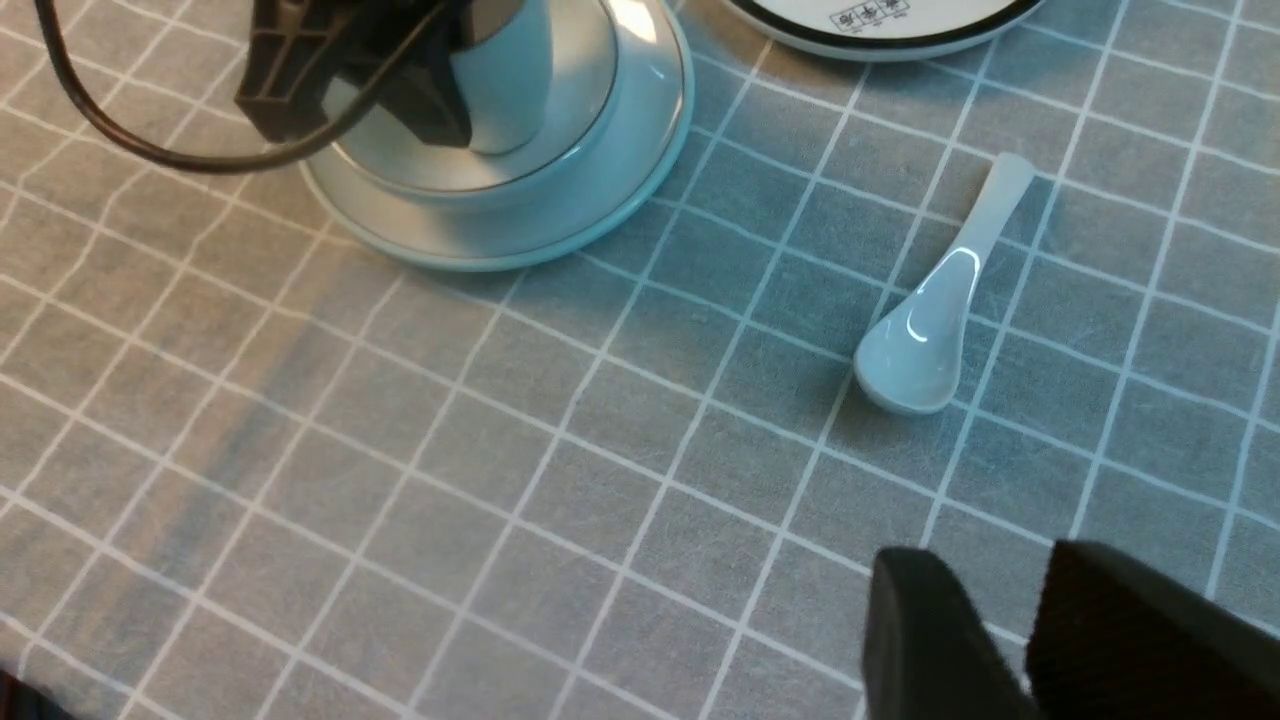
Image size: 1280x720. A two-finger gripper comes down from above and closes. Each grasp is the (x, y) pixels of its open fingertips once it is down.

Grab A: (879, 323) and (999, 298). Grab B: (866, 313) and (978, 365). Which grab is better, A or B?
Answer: B

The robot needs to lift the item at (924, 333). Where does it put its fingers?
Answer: [[906, 261], [1000, 305]]

